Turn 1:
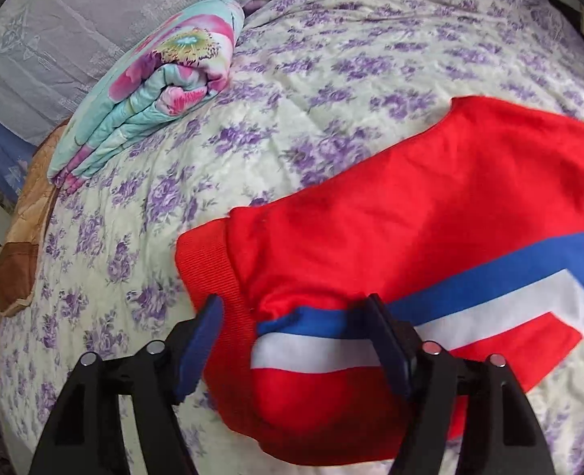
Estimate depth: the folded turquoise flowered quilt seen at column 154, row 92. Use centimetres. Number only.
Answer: 25.1
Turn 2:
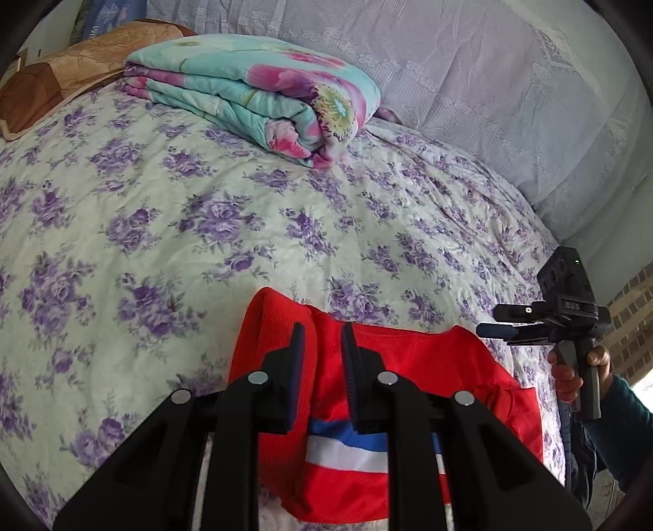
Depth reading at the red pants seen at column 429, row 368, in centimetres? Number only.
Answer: 20.9
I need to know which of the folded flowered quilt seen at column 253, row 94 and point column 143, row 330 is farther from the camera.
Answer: folded flowered quilt seen at column 253, row 94
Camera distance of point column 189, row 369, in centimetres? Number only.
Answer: 12.3
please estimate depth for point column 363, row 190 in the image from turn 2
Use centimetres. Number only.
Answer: 35.9
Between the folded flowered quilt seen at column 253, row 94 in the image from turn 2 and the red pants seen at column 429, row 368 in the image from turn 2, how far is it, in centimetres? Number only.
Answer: 38.0
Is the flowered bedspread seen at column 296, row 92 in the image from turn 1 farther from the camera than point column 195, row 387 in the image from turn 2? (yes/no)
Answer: Yes
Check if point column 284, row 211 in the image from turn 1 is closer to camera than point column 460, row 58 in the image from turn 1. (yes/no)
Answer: Yes
